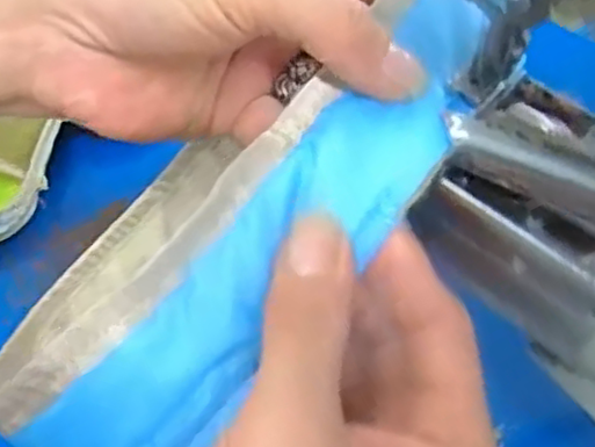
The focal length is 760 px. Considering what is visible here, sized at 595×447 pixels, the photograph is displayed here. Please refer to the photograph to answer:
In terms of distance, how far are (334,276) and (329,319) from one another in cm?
1.3

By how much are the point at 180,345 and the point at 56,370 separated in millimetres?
32

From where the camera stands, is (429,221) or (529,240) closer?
(529,240)

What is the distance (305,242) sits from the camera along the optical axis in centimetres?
21.3

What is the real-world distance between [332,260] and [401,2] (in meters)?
0.094

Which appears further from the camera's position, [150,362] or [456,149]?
[456,149]

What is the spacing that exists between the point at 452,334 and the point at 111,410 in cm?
9.7

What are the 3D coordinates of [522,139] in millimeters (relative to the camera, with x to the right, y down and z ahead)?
(64, -24, 213)

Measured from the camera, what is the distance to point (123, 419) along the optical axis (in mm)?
198

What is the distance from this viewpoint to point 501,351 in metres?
0.459

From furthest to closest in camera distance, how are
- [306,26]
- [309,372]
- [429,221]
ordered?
[429,221]
[306,26]
[309,372]

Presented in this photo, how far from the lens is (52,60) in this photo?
0.736 feet

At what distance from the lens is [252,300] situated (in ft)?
0.679

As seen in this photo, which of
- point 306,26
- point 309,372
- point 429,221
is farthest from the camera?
point 429,221

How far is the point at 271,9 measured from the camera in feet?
0.692

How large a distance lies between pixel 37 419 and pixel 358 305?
0.317 ft

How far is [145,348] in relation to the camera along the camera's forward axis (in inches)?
7.65

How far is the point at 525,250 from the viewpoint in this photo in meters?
0.226

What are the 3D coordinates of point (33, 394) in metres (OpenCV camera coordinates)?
(-0.070, 0.045, 0.203)

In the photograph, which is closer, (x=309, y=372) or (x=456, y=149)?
(x=309, y=372)

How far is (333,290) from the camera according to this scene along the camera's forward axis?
0.208 meters

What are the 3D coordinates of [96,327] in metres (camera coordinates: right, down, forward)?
(-0.051, 0.026, 0.192)

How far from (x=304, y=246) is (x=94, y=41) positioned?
3.40 inches
